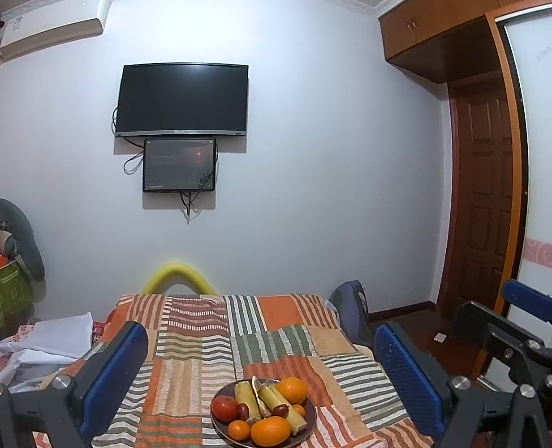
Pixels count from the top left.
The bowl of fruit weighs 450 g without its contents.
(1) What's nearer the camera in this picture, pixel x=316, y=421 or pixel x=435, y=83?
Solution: Pixel x=316, y=421.
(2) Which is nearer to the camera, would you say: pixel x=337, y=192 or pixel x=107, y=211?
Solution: Pixel x=107, y=211.
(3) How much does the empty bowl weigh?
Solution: 450 g
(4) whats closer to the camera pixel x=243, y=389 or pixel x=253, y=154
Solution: Pixel x=243, y=389.
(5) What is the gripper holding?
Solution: The gripper isn't holding anything.
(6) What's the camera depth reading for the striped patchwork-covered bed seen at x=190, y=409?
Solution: 40.6 cm.
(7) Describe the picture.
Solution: A bedroom with a striped patchwork cover on the bed, a bowl of fruit on it, two screens on the wall and a dark wooden door, seen past a robot gripper.
